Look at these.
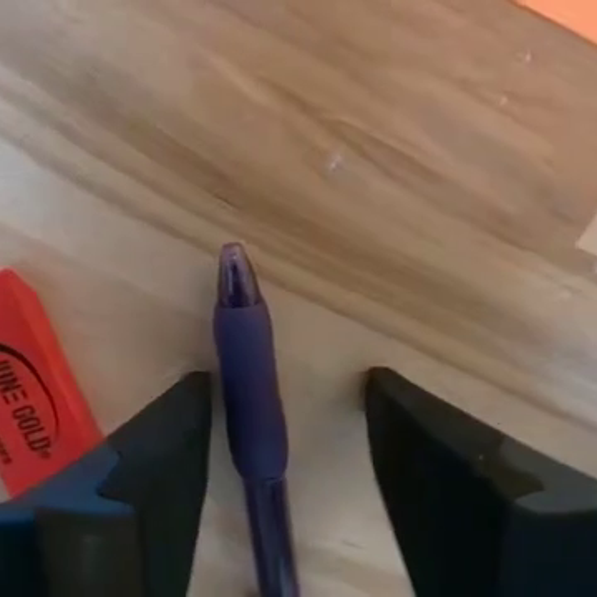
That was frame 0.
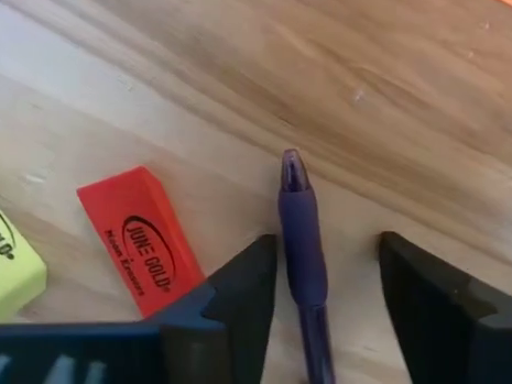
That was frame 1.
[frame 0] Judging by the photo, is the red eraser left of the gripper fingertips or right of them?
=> Left
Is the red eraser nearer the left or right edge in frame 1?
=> Left
